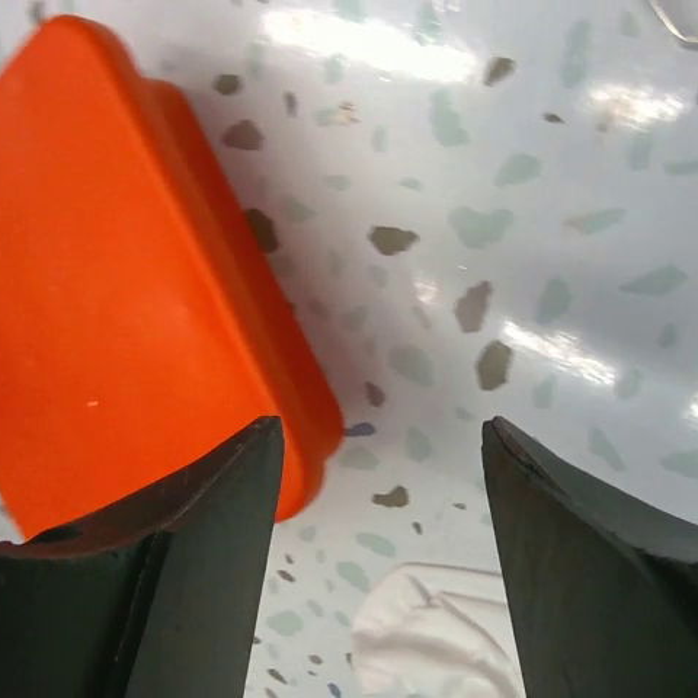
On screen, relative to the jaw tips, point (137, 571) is lower.
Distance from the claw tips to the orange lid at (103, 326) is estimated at 117 millimetres.
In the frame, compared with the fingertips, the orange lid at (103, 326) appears higher.
